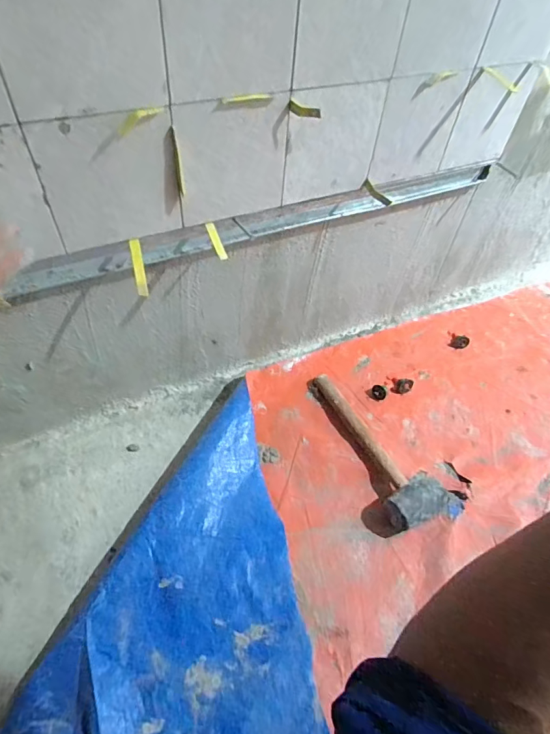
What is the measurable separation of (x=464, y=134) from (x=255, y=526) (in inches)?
28.78

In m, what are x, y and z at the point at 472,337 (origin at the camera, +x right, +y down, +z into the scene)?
(0.480, -0.071, 1.058)

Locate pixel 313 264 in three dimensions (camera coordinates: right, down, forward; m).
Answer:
(0.070, -0.189, 0.800)

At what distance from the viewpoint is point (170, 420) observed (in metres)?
0.847

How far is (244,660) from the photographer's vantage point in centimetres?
61.7

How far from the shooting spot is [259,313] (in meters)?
0.829

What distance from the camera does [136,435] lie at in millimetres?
819

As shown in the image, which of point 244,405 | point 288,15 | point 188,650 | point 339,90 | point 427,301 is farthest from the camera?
point 427,301

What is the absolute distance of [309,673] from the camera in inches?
24.06

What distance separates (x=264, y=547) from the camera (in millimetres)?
710

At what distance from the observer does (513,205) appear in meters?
0.969

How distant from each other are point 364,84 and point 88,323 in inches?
20.09

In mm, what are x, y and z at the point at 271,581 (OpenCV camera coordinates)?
(-6, 336, 682)

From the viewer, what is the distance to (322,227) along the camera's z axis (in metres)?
0.740

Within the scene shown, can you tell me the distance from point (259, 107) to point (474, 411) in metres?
0.728

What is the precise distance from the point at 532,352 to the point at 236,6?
965 mm

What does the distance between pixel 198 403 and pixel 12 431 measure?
0.331 m

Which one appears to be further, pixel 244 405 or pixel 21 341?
pixel 244 405

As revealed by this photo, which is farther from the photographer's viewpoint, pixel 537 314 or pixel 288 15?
pixel 537 314

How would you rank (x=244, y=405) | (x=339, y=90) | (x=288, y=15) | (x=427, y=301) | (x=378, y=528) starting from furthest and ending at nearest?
1. (x=427, y=301)
2. (x=244, y=405)
3. (x=378, y=528)
4. (x=339, y=90)
5. (x=288, y=15)

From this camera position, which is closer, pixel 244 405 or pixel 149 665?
pixel 149 665

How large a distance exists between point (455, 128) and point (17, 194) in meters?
0.635

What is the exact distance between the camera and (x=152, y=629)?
2.037 feet
